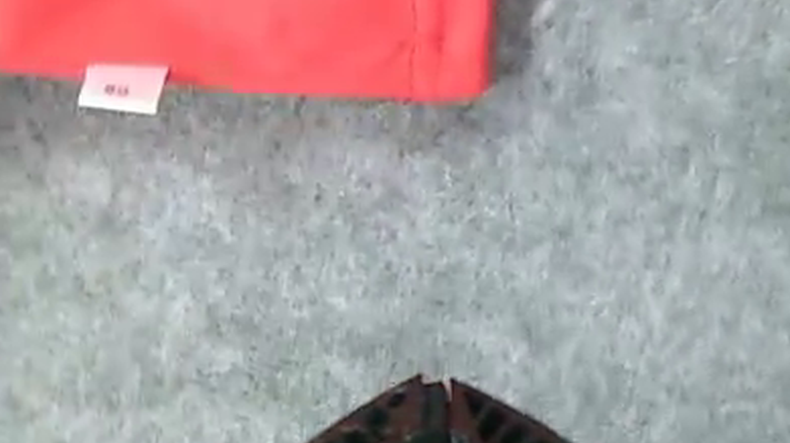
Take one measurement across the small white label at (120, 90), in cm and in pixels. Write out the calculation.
True size: about 1.6 cm
Edge pixels: (80, 90), (161, 90)
Size in pixels = 161 - 80 = 81 px
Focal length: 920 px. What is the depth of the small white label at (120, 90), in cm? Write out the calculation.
Distance = focal length * true size / size in pixels = 920 * 1.6 / 81 = 18.2 cm
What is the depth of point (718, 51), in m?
0.23
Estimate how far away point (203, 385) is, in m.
0.24
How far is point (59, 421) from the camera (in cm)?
24.0
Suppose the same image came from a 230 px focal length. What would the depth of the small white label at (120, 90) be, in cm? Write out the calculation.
Distance = focal length * true size / size in pixels = 230 * 1.6 / 81 = 4.5 cm
